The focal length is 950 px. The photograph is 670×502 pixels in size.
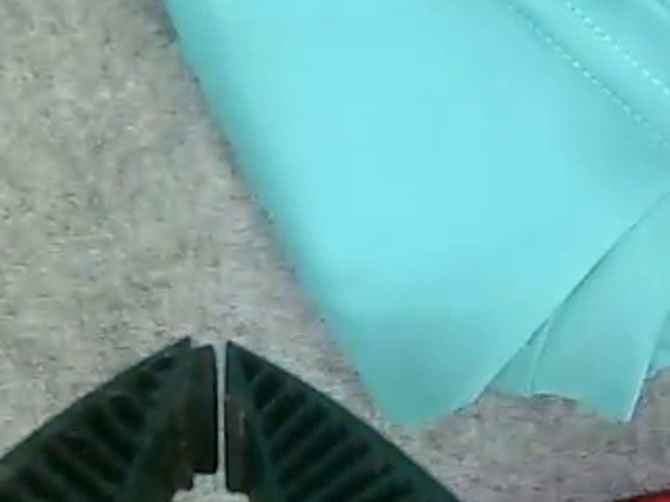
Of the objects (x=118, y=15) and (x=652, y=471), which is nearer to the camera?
(x=118, y=15)

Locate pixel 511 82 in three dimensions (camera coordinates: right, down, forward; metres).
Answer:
(0.032, -0.031, 0.176)

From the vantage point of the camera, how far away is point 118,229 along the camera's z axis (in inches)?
8.15

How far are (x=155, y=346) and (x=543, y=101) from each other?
0.105m

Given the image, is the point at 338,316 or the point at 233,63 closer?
the point at 233,63

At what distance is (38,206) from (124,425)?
0.104 m

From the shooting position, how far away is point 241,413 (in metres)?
0.118

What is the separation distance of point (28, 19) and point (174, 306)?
7.1 cm

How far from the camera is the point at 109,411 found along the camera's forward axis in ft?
0.373

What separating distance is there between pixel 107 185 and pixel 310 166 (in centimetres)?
4.8

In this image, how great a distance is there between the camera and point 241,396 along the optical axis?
0.121 m

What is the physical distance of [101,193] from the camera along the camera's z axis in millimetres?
203

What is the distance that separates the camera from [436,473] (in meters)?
0.239

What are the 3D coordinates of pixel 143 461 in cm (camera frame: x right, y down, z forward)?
(-2.1, 2.4, 10.5)

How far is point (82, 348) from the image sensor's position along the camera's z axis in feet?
0.731

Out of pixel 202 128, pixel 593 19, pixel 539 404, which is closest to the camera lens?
pixel 593 19

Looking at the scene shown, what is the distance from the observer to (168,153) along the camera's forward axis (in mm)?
198

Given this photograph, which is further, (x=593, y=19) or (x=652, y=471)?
(x=652, y=471)

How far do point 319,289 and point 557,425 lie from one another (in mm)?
74

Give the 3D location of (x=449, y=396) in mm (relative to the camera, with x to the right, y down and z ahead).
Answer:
(24, 31, 203)

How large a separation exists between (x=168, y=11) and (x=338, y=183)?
47mm

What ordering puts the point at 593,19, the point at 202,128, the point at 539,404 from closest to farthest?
the point at 593,19 → the point at 202,128 → the point at 539,404

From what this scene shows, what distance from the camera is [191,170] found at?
7.87 inches
